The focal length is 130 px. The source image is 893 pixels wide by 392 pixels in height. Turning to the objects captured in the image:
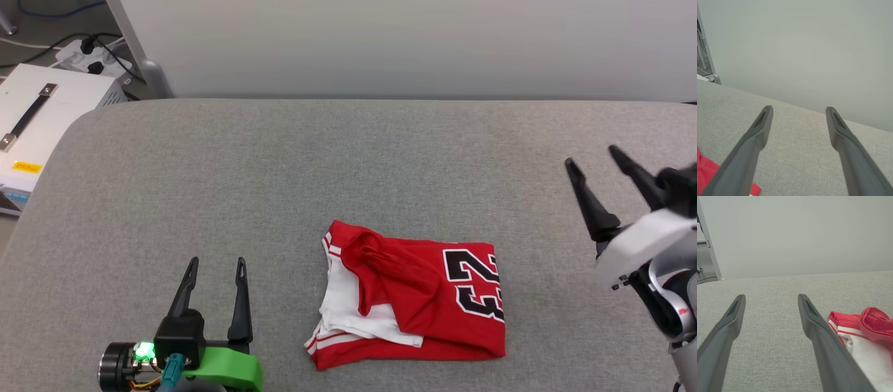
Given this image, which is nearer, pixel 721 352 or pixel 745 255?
pixel 721 352

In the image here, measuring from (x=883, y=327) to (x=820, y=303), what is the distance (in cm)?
13.5

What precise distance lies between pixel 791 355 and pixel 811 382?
0.045 m

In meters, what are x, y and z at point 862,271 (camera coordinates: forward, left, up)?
(0.737, -0.329, 0.115)

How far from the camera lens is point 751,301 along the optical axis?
326mm

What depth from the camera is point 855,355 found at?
0.701ft

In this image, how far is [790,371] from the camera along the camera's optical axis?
0.658ft

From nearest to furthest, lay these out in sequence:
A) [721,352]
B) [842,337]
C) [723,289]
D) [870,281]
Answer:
[721,352]
[842,337]
[723,289]
[870,281]

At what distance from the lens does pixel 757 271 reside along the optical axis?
69.6 centimetres

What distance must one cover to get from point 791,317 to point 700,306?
24.2 centimetres

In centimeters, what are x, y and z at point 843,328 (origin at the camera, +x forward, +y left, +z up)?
(24.6, -8.0, -5.8)

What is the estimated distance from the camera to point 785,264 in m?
0.684

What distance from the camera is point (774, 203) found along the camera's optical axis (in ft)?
1.716

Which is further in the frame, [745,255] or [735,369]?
[745,255]

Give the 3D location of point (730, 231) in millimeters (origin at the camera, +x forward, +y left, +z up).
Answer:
(566, 299, 295)

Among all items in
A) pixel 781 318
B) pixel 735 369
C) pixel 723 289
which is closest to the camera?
pixel 735 369

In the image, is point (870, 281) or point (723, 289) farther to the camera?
point (870, 281)

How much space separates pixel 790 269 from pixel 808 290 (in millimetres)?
354

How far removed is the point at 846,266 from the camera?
2.352ft

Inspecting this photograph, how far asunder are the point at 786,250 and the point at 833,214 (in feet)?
0.780

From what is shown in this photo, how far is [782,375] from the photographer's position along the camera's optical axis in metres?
0.194

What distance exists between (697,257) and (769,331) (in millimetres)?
1698

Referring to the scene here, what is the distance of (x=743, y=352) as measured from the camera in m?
0.216
